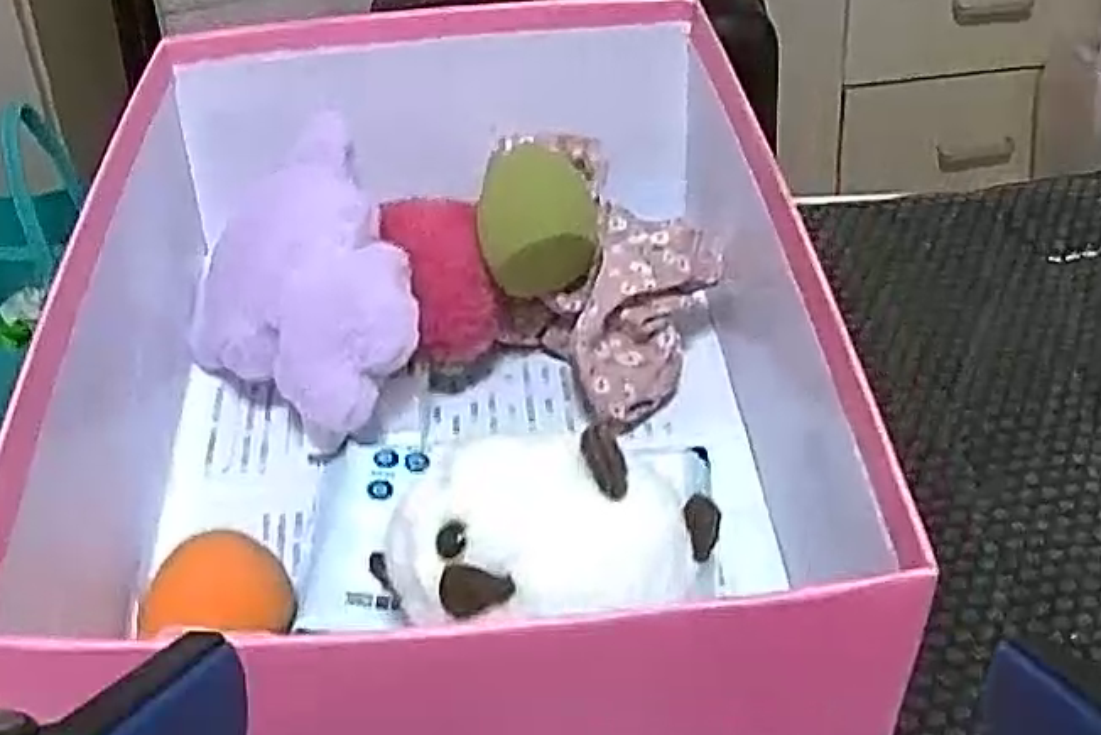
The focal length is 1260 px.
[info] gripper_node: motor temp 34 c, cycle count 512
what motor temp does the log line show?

34 c

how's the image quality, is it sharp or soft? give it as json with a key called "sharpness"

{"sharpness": "soft"}

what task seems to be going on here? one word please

picking

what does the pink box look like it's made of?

it looks like it's made of stiff cardboard.

Pick the nearer of the purple plush near (311, 301) and the white plush near (539, 555). Reply in plain English.

The purple plush near (311, 301) and the white plush near (539, 555) differ in depth, and the closer of them is the white plush.

How far should the jaws open to grab the green ball near (534, 225)? Reply in plain English.

The span of the green ball near (534, 225) from edge to edge is 4.0 cm.

